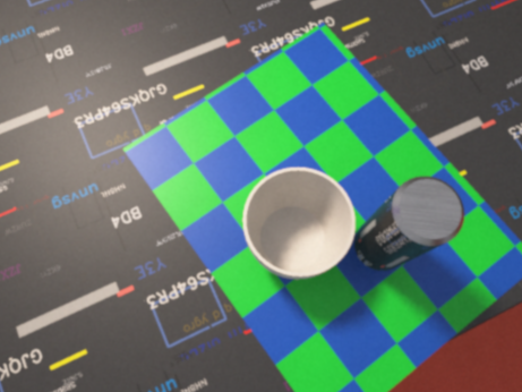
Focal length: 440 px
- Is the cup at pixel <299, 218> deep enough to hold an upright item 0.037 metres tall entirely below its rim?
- yes
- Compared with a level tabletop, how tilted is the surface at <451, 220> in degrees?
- 0 deg
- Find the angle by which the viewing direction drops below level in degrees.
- 72 deg
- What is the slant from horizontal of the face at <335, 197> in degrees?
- 86 deg
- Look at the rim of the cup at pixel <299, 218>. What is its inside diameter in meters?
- 0.091 metres
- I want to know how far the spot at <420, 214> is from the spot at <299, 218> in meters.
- 0.154 metres
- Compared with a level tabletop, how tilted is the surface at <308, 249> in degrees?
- 0 deg
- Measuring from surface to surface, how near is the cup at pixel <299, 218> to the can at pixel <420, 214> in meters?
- 0.014 metres
